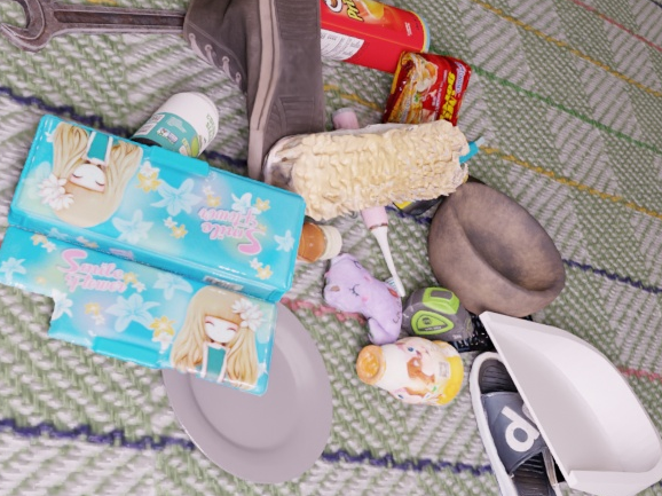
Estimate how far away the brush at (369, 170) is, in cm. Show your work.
Opposite edges: (263, 174), (475, 148)
True span parallel to the image plane ≈ 21.2 cm
Span in pixels = √((475 − 263)² + (174 − 148)²) = 214 px
Focal length ≈ 1050 px
Distance = focal length × true span / span in pixels = 1050 × 21.2 / 214 = 104.0 cm
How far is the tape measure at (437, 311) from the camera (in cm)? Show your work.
Opposite edges: (402, 315), (471, 315)
True span parallel to the image plane ≈ 7.0 cm
Span in pixels = 471 − 402 = 69 px
Distance = focal length × true span / span in pixels = 1050 × 7.0 / 69 = 106.5 cm
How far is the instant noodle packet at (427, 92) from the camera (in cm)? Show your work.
Opposite edges: (392, 83), (468, 83)
True span parallel to the image plane ≈ 9.1 cm
Span in pixels = 468 − 392 = 76 px
Distance = focal length × true span / span in pixels = 1050 × 9.1 / 76 = 125.7 cm
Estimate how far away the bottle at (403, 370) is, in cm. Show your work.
Opposite edges: (356, 360), (463, 378)
True span parallel to the image plane ≈ 10.4 cm
Span in pixels = √((463 − 356)² + (378 − 360)²) = 109 px
Distance = focal length × true span / span in pixels = 1050 × 10.4 / 109 = 100.2 cm
